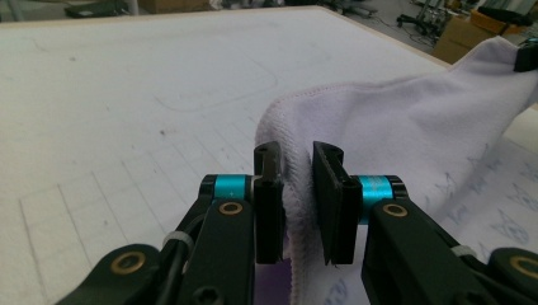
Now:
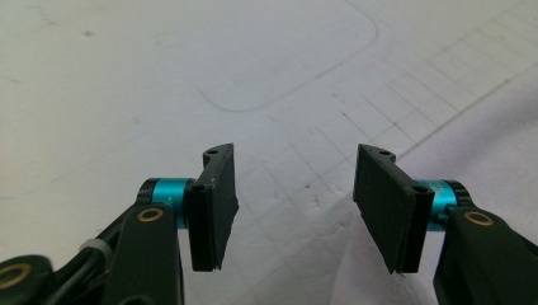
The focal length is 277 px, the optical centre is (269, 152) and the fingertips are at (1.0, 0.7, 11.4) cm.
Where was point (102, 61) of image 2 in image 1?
[83, 75]
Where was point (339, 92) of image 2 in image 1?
[248, 107]
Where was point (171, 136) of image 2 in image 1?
[133, 119]
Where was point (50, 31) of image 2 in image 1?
[42, 54]
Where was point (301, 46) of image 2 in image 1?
[226, 82]
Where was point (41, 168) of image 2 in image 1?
[28, 127]
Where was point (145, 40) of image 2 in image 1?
[118, 67]
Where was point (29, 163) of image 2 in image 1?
[19, 124]
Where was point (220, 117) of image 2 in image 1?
[168, 112]
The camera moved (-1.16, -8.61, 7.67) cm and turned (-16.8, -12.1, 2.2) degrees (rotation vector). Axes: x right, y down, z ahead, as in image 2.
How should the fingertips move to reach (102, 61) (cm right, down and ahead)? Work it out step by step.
In image 1: (83, 75)
Lens distortion: small
Without the rotation = (83, 75) rotated by (16.8, 12.1, -2.2) degrees = (138, -1)
Disparity in y = -1 − 61 = -62 px
Pixels from centre = -1 − 152 = -153 px
Depth = (focal length × move down − pixels from centre × move ahead) / disparity = (277 × (-8.61) − (-153) × 7.67) / (-62) = (-2384.97 − (-1173.51)) / (-62) = -1211.46 / (-62) = 19.5 cm
Right of the camera ≈ -11.9 cm
Down from the camera ≈ -6.5 cm
From the fingertips = (right, down, depth) − fingertips = (-11.9, -6.5, 19.5) − (1.0, 0.7, 11.4) = (-12.9, -7.2, 8.1) cm
Between the fingers? no
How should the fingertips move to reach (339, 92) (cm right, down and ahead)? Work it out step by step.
In image 1: (248, 107)
Lens distortion: small
Without the rotation = (248, 107) rotated by (16.8, 12.1, -2.2) degrees = (304, 16)
Disparity in y = 16 − 92 = -76 px
Pixels from centre = 16 − 152 = -136 px
Depth = (focal length × move down − pixels from centre × move ahead) / disparity = (277 × (-8.61) − (-136) × 7.67) / (-76) = (-2384.97 − (-1043.12)) / (-76) = -1341.85 / (-76) = 17.7 cm
Right of the camera = (x − centre x) × depth / focal length = (339 − 269) × 17.7 / 277 = 4.5 cm
Down from the camera = (y − centre y) × depth / focal length = (92 − 152) × 17.7 / 277 = -3.8 cm
From the fingertips = (right, down, depth) − fingertips = (4.5, -3.8, 17.7) − (1.0, 0.7, 11.4) = (3.5, -4.5, 6.3) cm
Between the fingers? no
